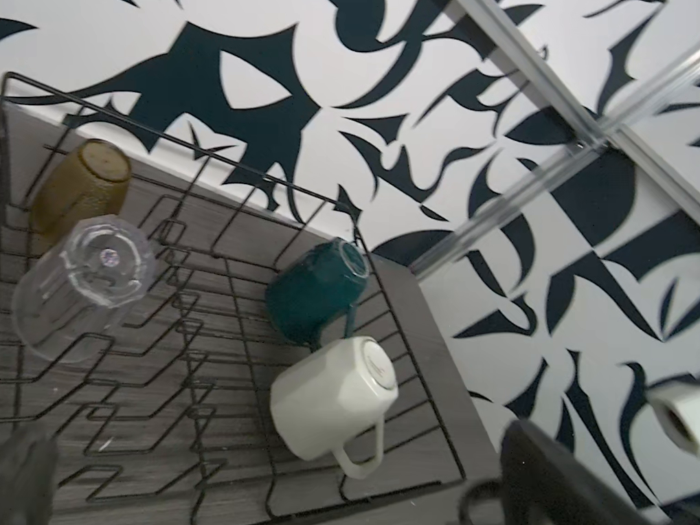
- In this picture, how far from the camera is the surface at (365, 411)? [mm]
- About 450 millimetres.
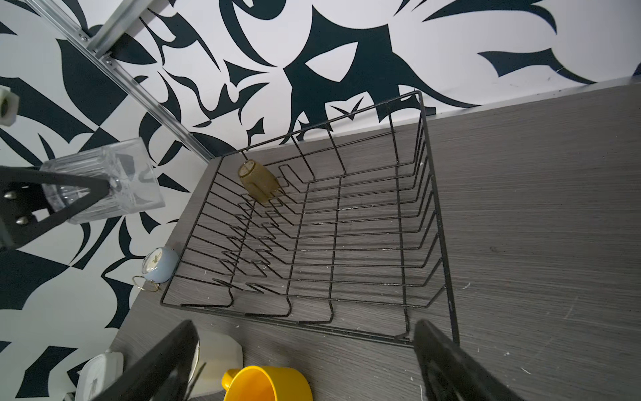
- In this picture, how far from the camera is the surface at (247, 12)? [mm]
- About 443 millimetres.
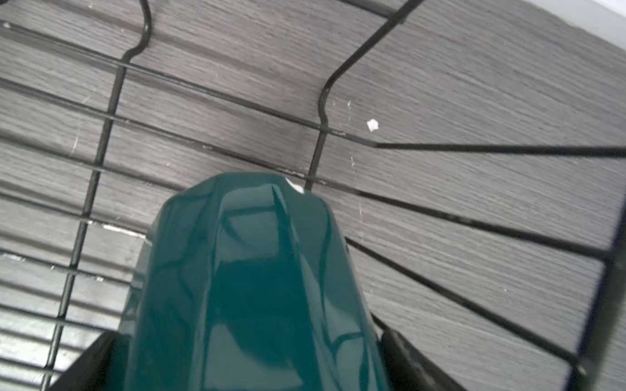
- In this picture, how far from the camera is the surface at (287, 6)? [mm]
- About 174 millimetres.
